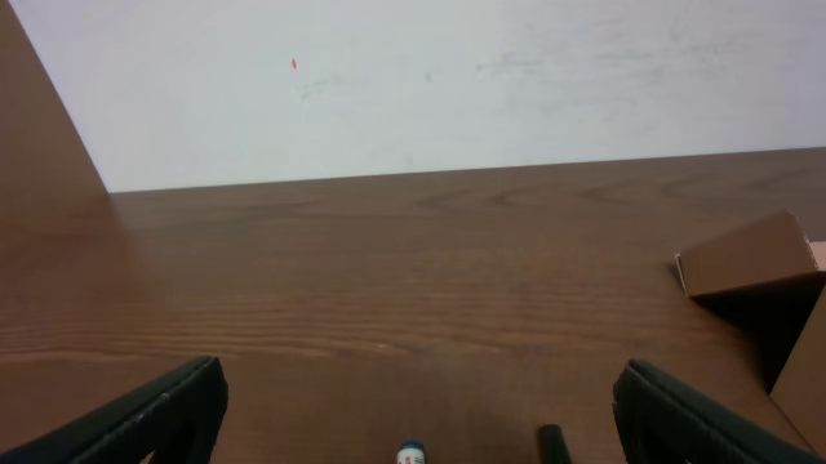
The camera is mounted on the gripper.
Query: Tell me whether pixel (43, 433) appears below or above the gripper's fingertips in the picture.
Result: Below
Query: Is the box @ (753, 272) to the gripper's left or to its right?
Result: Right
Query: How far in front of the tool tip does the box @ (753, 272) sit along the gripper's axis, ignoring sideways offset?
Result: 0.157 meters
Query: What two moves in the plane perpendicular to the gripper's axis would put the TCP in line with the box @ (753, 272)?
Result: 0.215 meters to the right, 0.067 meters down
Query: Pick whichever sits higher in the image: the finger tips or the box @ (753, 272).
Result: The box @ (753, 272)
